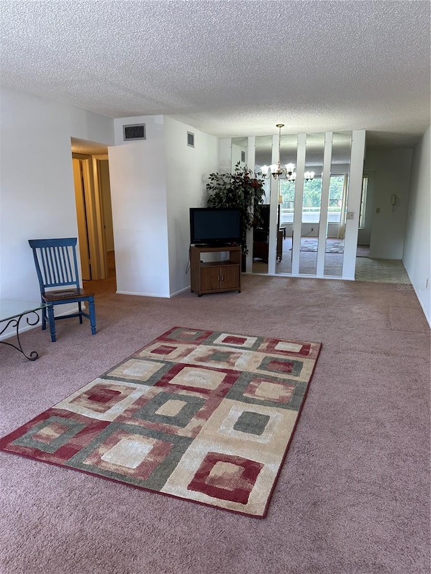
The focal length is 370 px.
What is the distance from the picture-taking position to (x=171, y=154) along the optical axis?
5258 millimetres

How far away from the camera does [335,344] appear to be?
362 centimetres

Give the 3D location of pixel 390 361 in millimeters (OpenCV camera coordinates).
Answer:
(1513, 639, 3232)

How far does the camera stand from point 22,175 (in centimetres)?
395

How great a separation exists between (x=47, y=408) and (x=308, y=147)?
5904mm

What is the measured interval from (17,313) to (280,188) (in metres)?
5.14

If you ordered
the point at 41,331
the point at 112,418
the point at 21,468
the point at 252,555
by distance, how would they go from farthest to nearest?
1. the point at 41,331
2. the point at 112,418
3. the point at 21,468
4. the point at 252,555

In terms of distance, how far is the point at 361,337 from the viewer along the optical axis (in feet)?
12.5

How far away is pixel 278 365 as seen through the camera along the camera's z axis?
316 cm

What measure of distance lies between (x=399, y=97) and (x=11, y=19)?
3745 millimetres

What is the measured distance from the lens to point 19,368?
317 centimetres

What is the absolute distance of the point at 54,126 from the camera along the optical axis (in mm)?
4305

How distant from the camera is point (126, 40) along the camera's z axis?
2.66 m

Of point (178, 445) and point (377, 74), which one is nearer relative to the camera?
point (178, 445)

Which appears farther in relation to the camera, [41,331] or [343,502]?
[41,331]

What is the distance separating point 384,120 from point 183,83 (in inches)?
127

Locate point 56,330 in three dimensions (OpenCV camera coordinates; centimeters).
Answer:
(-176, 48, 415)

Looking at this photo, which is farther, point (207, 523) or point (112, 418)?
point (112, 418)

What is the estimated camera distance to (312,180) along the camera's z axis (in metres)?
6.66

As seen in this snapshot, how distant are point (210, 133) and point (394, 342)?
4650mm

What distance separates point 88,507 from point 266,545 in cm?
81

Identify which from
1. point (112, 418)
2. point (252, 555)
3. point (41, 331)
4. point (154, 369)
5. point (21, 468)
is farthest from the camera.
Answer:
point (41, 331)

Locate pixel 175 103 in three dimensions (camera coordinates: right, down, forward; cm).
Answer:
(-47, -216, 441)
